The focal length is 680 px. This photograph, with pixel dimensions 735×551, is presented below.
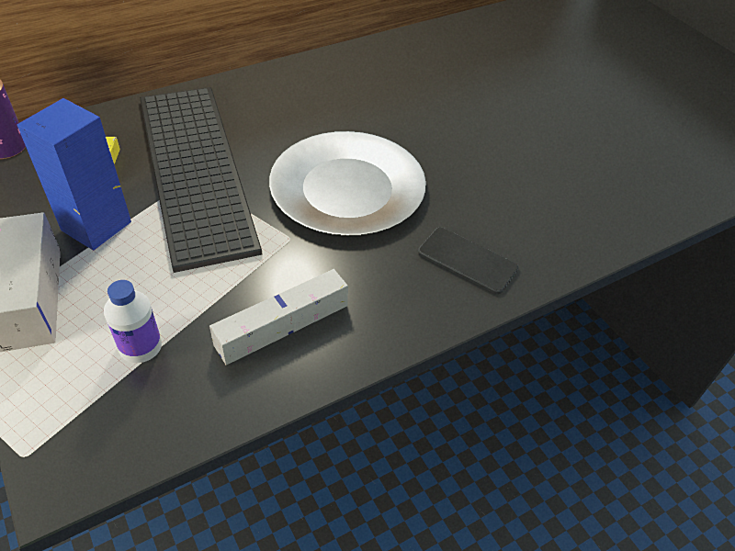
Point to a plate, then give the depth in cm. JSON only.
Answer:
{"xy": [347, 183], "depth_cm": 111.9}

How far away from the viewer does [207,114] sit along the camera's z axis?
1203 millimetres

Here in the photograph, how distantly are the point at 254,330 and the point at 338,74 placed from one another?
667 millimetres

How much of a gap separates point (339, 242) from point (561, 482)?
1.107m

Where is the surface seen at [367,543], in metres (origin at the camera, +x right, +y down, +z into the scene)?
(0.001, 0.654, 1.661)

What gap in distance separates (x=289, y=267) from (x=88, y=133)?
32.4 cm

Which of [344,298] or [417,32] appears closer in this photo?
[344,298]

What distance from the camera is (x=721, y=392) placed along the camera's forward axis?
6.540ft

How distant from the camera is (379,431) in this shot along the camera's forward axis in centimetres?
186.2

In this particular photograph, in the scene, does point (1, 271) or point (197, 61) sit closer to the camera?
point (1, 271)

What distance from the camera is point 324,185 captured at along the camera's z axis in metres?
1.112

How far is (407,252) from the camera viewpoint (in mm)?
1027

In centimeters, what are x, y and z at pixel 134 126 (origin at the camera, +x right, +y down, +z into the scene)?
(-41.1, -26.4, 120.0)

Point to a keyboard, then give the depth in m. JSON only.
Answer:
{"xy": [197, 181], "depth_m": 1.089}

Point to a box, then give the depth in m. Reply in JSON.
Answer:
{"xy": [278, 316], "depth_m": 0.880}

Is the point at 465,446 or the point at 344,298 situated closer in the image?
the point at 344,298

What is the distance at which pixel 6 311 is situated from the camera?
2.710 ft

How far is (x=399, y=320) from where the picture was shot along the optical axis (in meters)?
0.941

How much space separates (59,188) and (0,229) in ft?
0.306

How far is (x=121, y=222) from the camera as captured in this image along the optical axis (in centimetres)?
102.3
